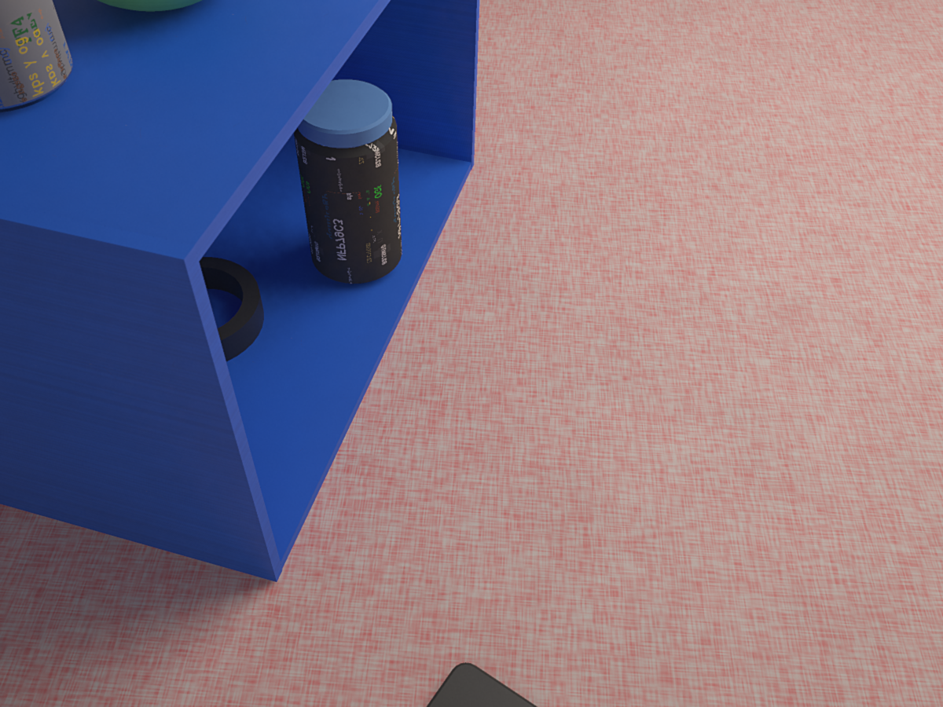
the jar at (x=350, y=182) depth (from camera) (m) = 0.652
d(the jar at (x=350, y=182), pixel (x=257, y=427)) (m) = 0.191
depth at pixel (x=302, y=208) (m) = 0.800
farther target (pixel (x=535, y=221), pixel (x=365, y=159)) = pixel (x=535, y=221)
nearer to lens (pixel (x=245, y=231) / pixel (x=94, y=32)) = pixel (x=94, y=32)
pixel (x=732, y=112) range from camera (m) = 0.939
